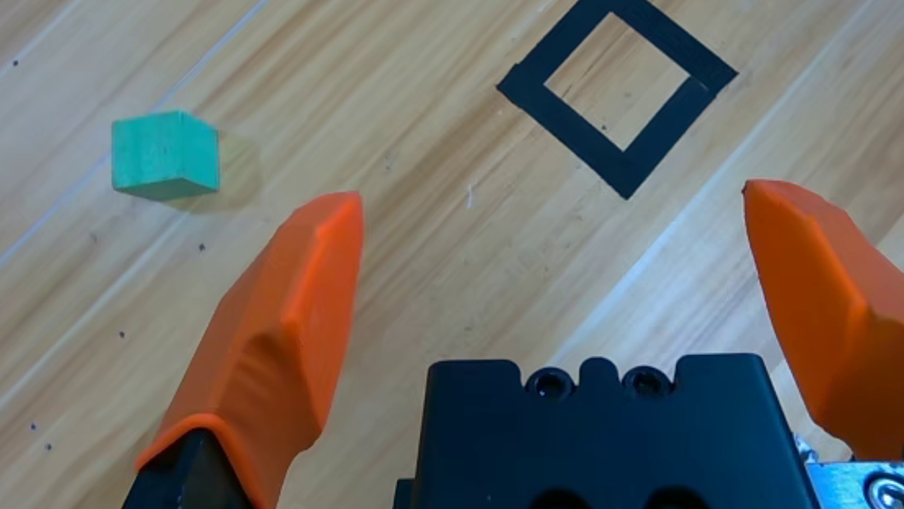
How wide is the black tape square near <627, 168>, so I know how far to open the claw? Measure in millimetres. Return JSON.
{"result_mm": 101}
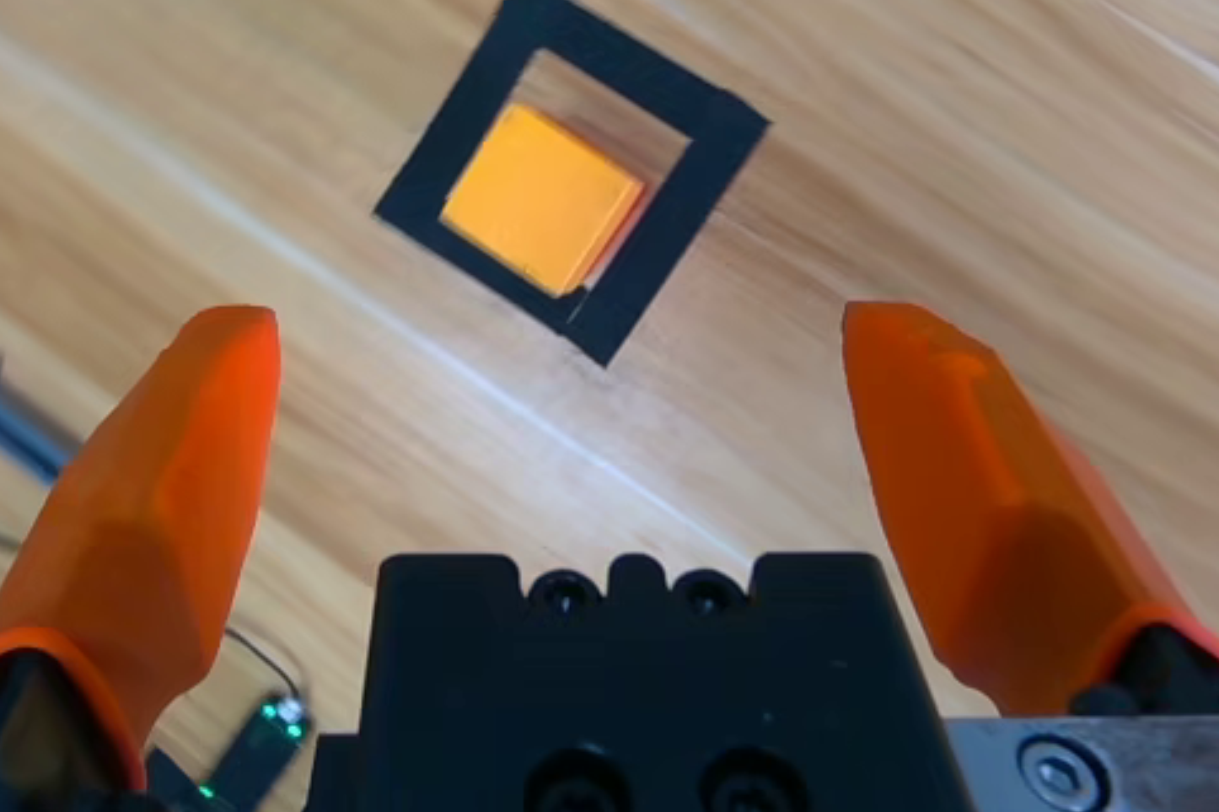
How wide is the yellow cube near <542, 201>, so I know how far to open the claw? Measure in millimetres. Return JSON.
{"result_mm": 45}
